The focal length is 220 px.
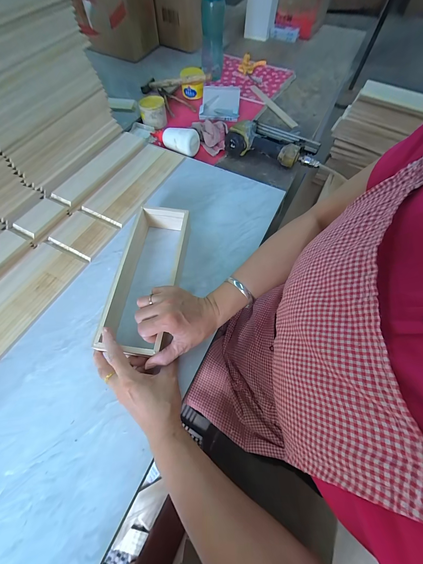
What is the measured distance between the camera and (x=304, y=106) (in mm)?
759

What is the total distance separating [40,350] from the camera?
0.365 metres

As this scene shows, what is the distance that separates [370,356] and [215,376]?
303 mm

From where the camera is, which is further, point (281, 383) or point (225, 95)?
point (225, 95)

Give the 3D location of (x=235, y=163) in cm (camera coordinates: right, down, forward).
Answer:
(6.8, -33.1, 60.7)

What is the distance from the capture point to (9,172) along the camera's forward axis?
1.385ft

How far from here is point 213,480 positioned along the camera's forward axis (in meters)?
0.234

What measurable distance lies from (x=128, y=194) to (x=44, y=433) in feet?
1.566

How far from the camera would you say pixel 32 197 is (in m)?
0.474

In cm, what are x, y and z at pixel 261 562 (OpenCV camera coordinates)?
(4.3, 24.0, 18.6)

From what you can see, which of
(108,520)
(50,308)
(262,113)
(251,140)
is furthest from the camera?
(262,113)

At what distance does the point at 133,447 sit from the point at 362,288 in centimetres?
35.8

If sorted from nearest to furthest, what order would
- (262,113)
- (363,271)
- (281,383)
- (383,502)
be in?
1. (383,502)
2. (363,271)
3. (281,383)
4. (262,113)

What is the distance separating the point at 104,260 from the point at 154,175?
0.258 metres

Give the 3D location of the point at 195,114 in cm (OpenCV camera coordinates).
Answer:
(-5.5, -57.1, 74.0)

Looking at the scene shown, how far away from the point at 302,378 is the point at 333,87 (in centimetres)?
107.2

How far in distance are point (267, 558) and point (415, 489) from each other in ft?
0.563

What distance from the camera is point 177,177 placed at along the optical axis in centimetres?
54.6

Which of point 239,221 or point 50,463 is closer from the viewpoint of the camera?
point 50,463

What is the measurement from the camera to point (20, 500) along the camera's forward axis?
0.284 meters

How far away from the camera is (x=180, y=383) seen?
349mm

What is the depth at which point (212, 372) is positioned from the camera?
0.397 metres

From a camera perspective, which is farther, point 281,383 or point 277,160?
point 277,160
